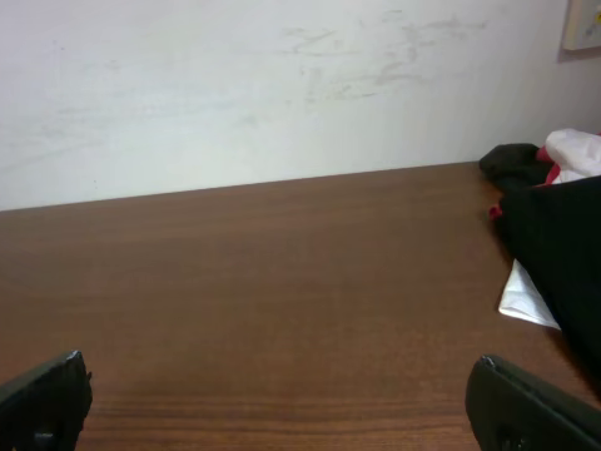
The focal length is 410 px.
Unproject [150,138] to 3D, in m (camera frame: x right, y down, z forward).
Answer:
(-0.229, -0.133, 0.607)

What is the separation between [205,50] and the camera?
21.62 inches

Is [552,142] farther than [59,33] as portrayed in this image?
No

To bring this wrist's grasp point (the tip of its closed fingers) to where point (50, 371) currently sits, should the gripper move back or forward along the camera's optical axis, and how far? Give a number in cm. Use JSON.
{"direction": "back", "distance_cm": 1.8}

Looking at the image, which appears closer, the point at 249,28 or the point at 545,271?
the point at 545,271

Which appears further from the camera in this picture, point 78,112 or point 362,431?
point 78,112

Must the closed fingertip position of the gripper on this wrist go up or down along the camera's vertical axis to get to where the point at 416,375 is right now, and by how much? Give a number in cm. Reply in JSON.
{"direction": "down", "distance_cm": 7.3}

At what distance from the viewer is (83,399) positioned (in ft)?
0.294

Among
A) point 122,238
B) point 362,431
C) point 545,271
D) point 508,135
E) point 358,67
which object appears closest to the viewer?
point 362,431

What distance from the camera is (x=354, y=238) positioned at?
46.6cm

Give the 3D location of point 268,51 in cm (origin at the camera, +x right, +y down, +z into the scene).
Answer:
(-4.4, -23.7, 55.2)

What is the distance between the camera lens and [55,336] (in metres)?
0.373

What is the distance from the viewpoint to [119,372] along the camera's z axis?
0.326 meters

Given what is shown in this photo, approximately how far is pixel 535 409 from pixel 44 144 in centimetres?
71.3

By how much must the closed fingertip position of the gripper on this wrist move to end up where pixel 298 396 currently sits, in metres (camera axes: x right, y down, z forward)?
(0.004, 0.088, 0.196)

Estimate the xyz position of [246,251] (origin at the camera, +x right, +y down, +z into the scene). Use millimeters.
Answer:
(-64, 30, 469)

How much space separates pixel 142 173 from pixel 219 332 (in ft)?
1.238

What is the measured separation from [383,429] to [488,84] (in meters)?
0.498

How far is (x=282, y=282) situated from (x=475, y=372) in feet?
1.049

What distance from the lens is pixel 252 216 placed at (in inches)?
21.42

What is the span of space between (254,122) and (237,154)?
0.190ft

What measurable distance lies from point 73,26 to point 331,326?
0.521 meters

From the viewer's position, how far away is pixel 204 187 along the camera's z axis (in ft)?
2.123

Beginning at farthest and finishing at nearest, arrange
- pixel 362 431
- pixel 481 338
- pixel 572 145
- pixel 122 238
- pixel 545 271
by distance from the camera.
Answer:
pixel 122 238
pixel 572 145
pixel 545 271
pixel 481 338
pixel 362 431

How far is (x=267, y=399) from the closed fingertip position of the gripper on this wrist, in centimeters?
21.7

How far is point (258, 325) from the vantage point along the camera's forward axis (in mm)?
359

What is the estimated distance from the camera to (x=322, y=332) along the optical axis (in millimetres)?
344
